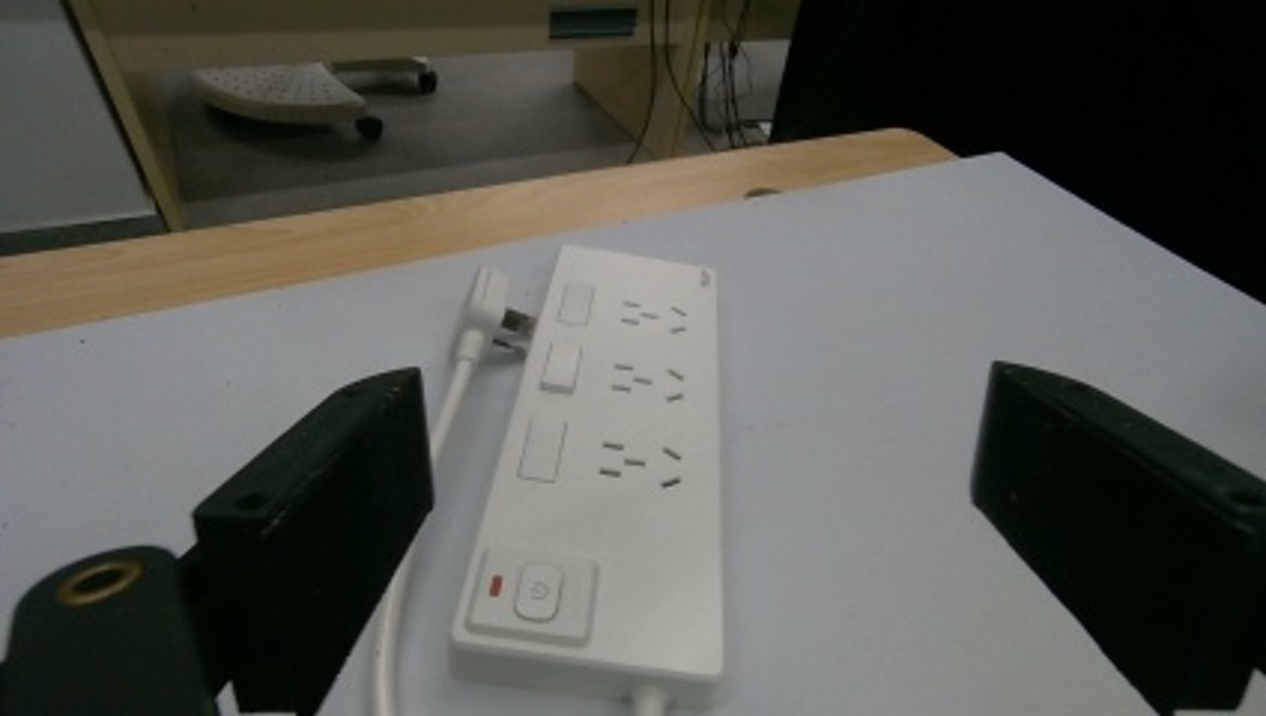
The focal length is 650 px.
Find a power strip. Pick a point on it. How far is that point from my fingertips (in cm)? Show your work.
Where the fingertips would meet: pixel (688, 401), depth ≈ 11.4 cm
Power strip: pixel (586, 619), depth ≈ 20.2 cm
Ahead = object depth - fingertip depth = 20.2 - 11.4 = 8.8 cm
Right of the fingertips ≈ -2.4 cm
Down from the fingertips ≈ 7.4 cm
Straight-line distance = √(ahead² + right² + down²) = √(8.8² + (-2.4)² + 7.4²) = 11.7 cm
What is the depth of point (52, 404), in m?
0.260
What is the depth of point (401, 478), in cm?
8.8
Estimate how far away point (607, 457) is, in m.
0.249
